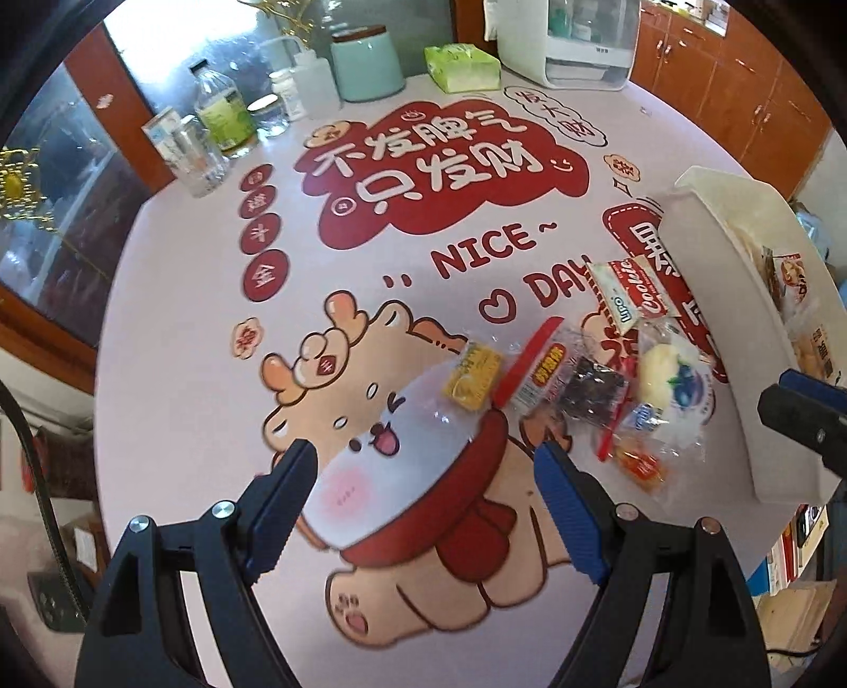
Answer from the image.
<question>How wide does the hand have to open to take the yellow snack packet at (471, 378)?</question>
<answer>27 mm</answer>
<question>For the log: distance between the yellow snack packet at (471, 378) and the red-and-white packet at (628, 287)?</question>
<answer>153 mm</answer>
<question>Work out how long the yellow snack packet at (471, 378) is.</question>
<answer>42 mm</answer>
